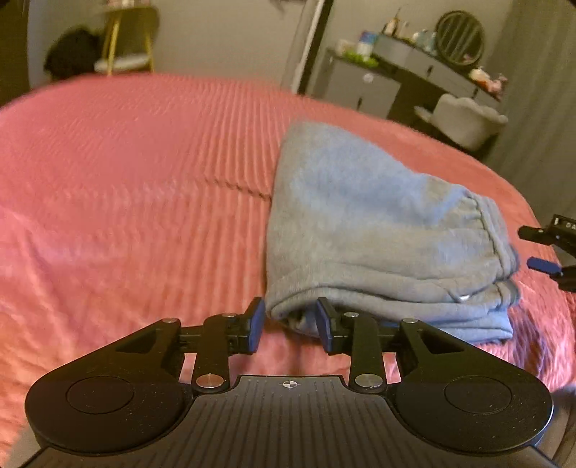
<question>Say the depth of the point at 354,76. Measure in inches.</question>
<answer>49.2 in</answer>
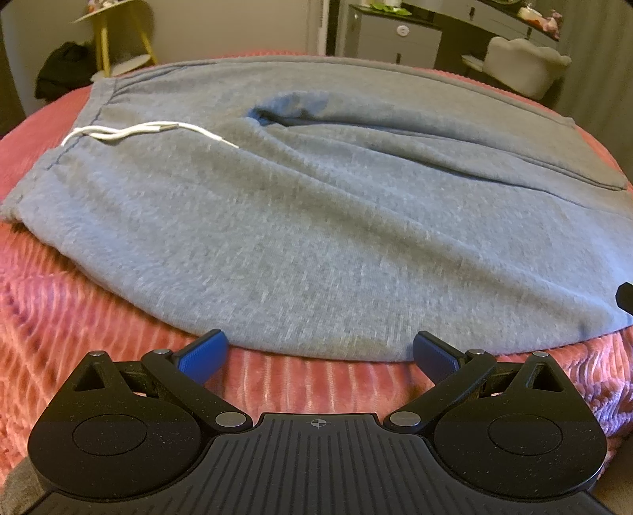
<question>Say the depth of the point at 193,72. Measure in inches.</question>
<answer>12.5 in</answer>
